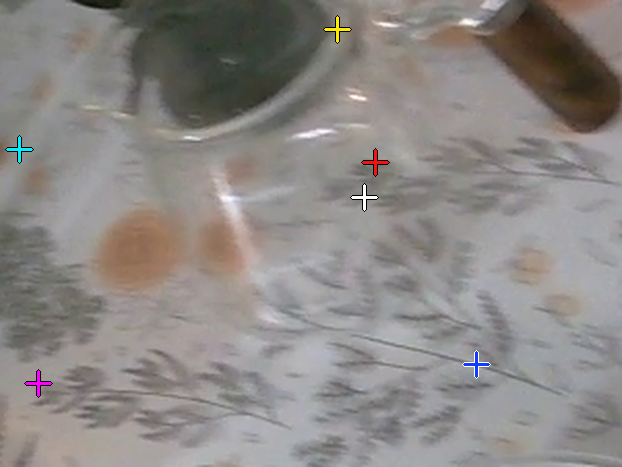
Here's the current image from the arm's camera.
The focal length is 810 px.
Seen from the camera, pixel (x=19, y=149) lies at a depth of forty centimetres.
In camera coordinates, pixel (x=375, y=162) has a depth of thirty-three centimetres.
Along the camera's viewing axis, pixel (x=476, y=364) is twenty-seven centimetres out.
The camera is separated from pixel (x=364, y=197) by thirty-two centimetres.
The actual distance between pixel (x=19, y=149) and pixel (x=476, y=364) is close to twenty-five centimetres.
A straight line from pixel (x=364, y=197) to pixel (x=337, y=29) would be ten centimetres long.
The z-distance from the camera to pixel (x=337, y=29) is twenty-four centimetres.
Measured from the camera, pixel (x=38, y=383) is thirty-three centimetres away.
